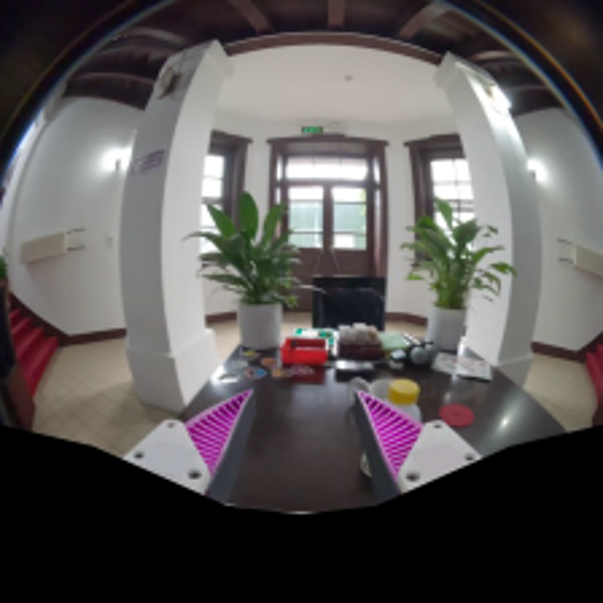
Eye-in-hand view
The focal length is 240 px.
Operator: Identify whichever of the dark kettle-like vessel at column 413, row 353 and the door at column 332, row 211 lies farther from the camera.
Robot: The door
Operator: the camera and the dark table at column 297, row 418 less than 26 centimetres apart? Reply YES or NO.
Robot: NO
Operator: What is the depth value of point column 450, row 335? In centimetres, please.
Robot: 73 centimetres
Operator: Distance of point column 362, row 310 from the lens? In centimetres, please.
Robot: 121 centimetres
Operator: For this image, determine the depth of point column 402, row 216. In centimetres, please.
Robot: 321 centimetres
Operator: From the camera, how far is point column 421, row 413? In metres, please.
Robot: 0.43 metres
